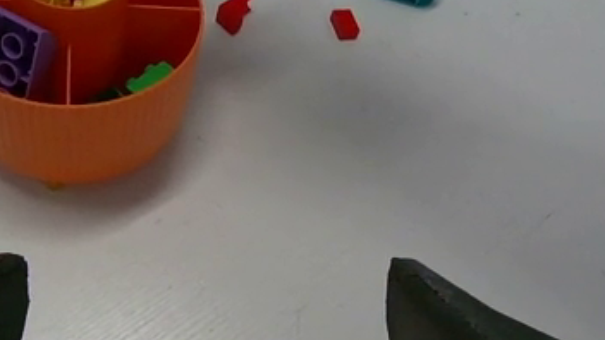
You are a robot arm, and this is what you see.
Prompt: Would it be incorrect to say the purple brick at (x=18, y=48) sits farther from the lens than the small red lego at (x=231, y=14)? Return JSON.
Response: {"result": "yes"}

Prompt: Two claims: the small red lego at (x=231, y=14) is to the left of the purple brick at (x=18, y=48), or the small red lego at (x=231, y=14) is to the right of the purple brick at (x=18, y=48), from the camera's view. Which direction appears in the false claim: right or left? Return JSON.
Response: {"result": "left"}

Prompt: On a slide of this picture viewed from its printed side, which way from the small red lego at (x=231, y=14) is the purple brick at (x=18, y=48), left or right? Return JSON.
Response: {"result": "left"}

